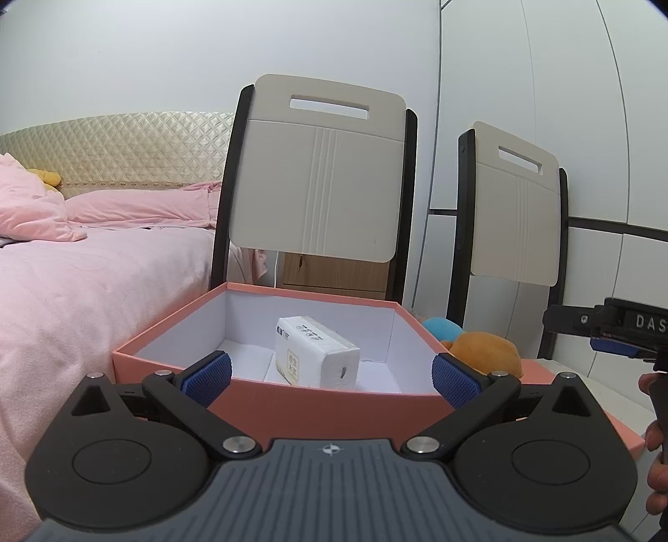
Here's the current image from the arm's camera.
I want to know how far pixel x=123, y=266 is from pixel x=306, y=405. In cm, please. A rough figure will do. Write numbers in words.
twenty-six centimetres
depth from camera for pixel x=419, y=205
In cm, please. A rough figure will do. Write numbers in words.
one hundred forty-seven centimetres
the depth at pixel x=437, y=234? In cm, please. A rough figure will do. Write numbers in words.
one hundred thirty-eight centimetres
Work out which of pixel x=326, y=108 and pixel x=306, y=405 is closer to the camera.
pixel x=306, y=405
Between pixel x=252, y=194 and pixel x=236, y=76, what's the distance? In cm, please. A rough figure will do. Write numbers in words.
one hundred ten centimetres
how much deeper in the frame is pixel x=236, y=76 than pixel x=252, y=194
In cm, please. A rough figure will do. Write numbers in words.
sixty-eight centimetres
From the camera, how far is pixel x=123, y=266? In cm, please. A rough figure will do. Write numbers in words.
thirty centimetres
